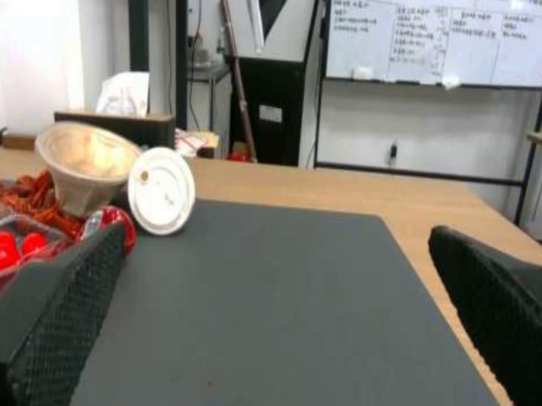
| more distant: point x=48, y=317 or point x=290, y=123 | Point x=290, y=123. |
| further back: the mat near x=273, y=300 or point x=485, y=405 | The mat near x=273, y=300. |
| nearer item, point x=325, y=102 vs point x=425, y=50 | Point x=425, y=50. |
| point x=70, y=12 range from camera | 74 cm. |
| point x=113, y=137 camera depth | 62 cm. |
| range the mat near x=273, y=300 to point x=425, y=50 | 241 cm. |
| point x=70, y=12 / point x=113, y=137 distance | 28 cm. |
